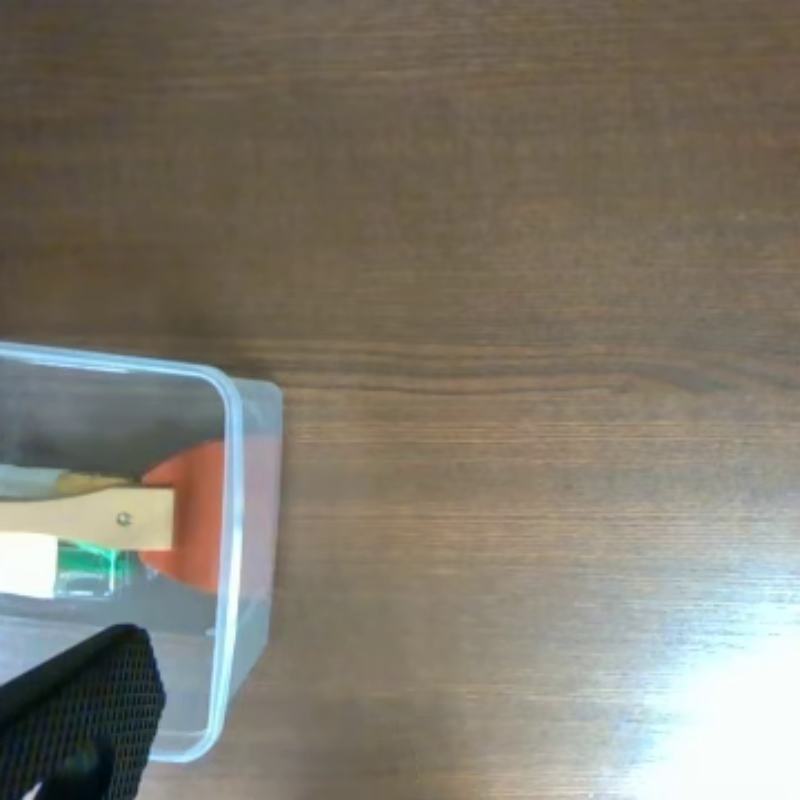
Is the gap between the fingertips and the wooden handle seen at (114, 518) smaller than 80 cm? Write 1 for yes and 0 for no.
1
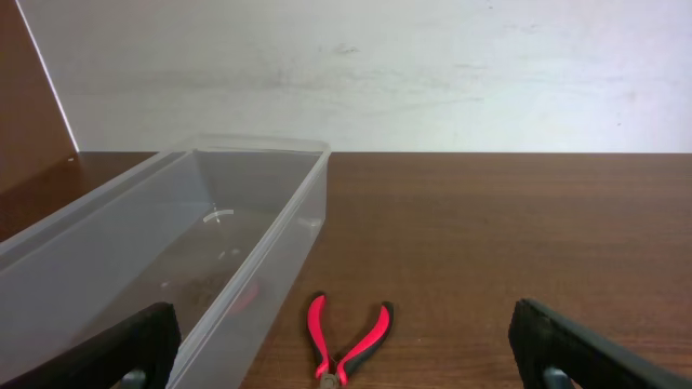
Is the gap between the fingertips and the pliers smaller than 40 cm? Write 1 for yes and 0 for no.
1
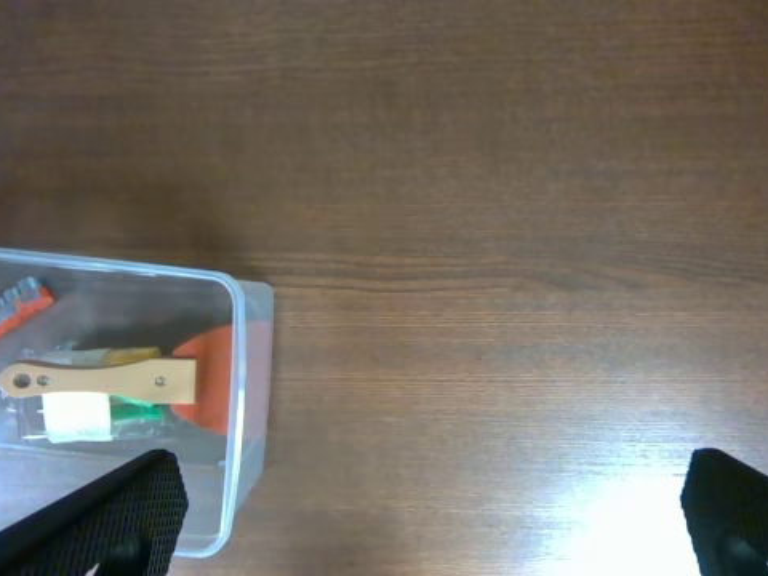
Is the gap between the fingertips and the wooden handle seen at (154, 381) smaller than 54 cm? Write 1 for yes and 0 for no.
1
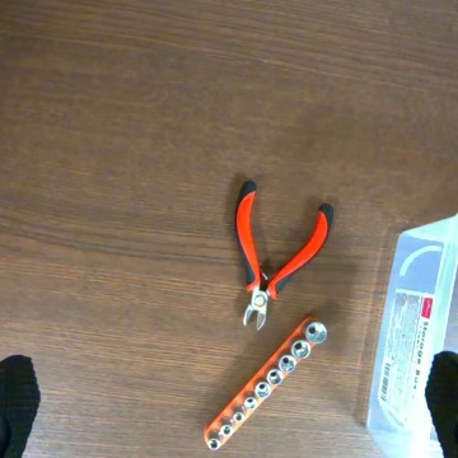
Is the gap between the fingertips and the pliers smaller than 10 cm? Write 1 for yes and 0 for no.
0
